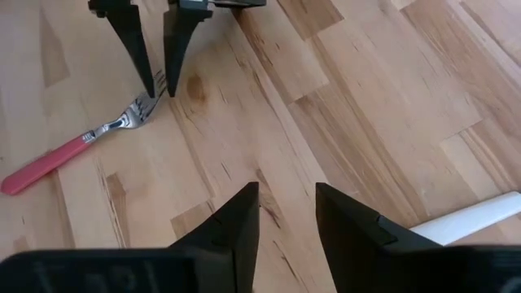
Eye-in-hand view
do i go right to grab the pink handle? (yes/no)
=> No.
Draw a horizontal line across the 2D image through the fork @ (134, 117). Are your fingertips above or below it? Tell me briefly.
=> In the 2D image, the fingertips are below the fork @ (134, 117).
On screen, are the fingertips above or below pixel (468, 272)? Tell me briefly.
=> In the picture, the fingertips are above pixel (468, 272).
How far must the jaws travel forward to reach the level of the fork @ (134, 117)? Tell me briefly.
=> 14.5 centimetres more.
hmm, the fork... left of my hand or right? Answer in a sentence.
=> I'd say left.
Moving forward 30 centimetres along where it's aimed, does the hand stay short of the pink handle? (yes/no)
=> No.
